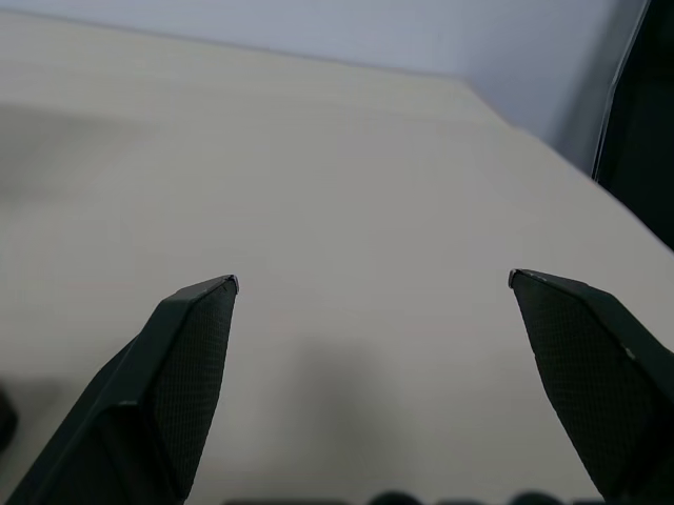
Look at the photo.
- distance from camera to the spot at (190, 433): 7.3 centimetres
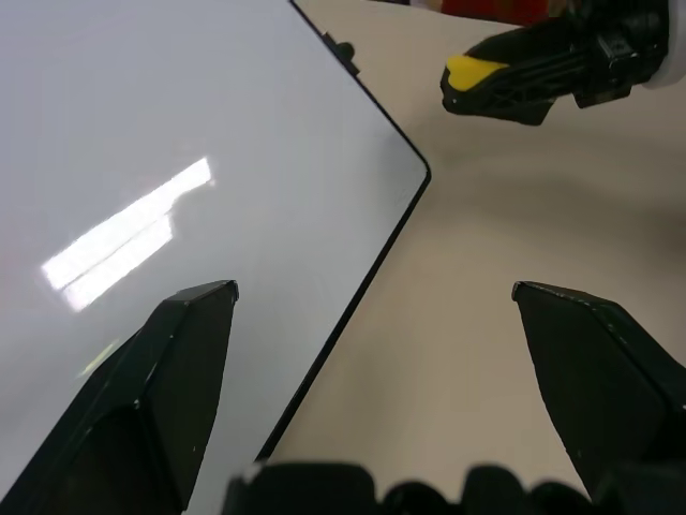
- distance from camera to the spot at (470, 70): 23.4 centimetres
